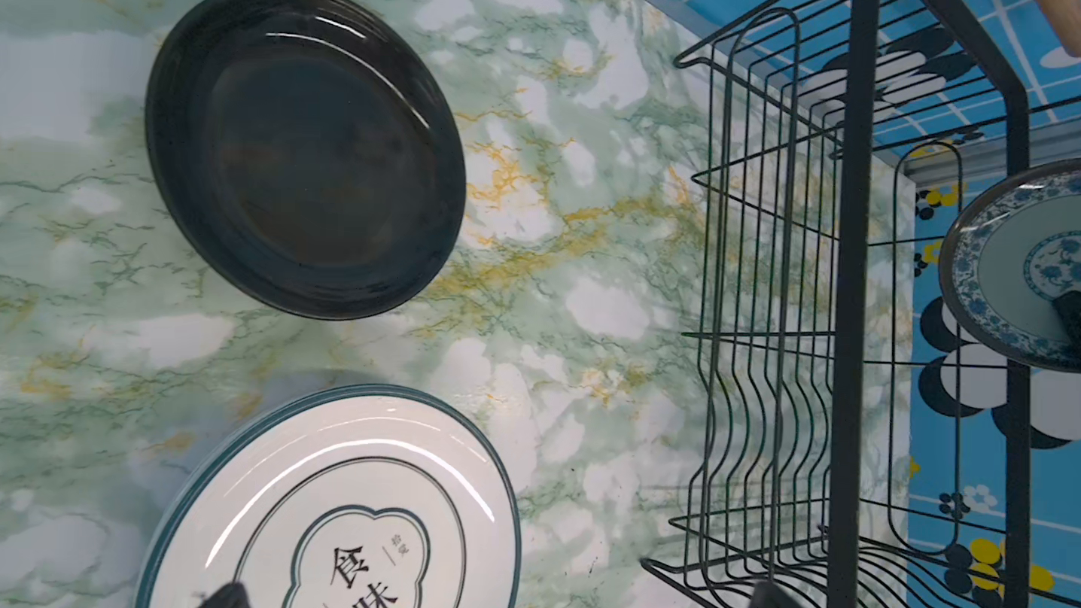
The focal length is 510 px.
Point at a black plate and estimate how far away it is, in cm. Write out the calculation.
Pixel: (306, 157)
Opposite edges: (179, 226), (430, 75)
Size in the image = sqrt((430 - 179)**2 + (226 - 75)**2) = 293 px
True size ~ 14.9 cm
Distance from the camera = focal length * true size / size in the image = 510 * 14.9 / 293 = 25.9 cm
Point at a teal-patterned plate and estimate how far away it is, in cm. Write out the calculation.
Pixel: (1079, 223)
Opposite edges: (1063, 161), (1063, 369)
Size in the image = 369 - 161 = 208 px
True size ~ 14.4 cm
Distance from the camera = focal length * true size / size in the image = 510 * 14.4 / 208 = 35.3 cm
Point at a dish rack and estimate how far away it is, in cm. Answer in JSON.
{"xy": [918, 590], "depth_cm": 69.0}
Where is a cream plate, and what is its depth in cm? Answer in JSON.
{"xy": [351, 509], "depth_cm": 25.2}
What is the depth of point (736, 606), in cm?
46.7
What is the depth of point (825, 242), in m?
0.570
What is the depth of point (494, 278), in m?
0.337
